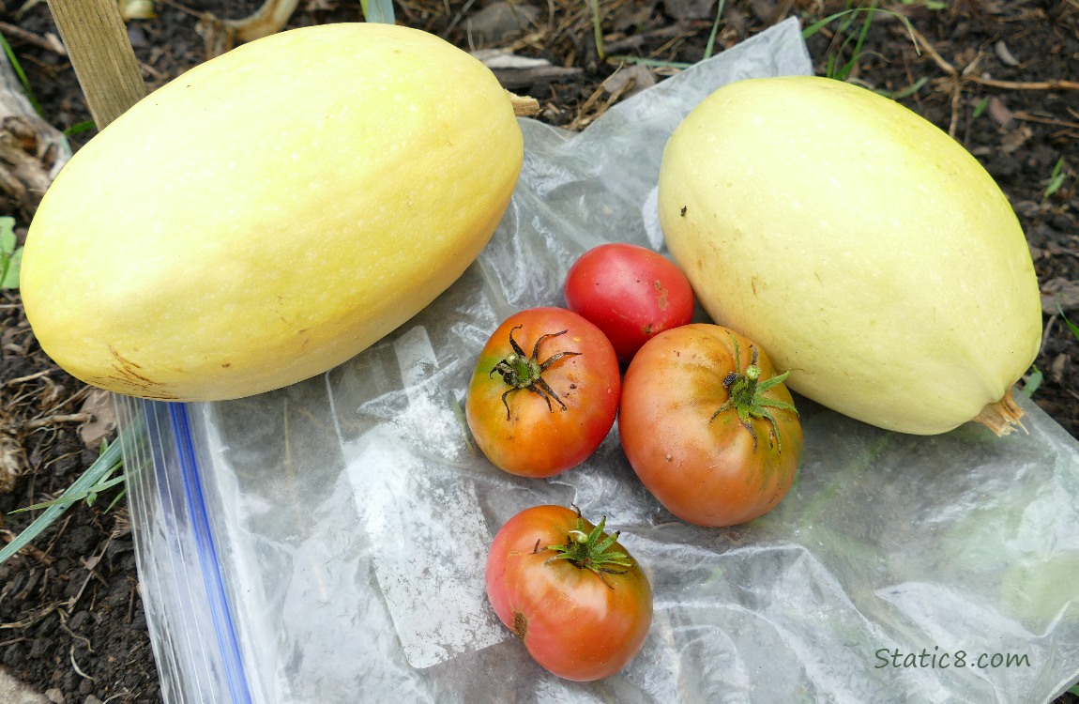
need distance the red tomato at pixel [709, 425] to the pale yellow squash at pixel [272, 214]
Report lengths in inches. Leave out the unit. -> 7.3
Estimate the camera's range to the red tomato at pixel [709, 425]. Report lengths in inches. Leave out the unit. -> 17.1
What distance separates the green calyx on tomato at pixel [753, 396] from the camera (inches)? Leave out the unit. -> 17.0
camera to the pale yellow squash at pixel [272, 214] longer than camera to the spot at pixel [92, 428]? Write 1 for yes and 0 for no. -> 0
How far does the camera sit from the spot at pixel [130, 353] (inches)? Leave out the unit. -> 16.3
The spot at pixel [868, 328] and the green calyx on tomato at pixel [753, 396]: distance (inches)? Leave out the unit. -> 2.3
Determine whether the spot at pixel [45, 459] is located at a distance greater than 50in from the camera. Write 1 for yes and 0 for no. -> 0
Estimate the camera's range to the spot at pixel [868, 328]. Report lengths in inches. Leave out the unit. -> 17.6
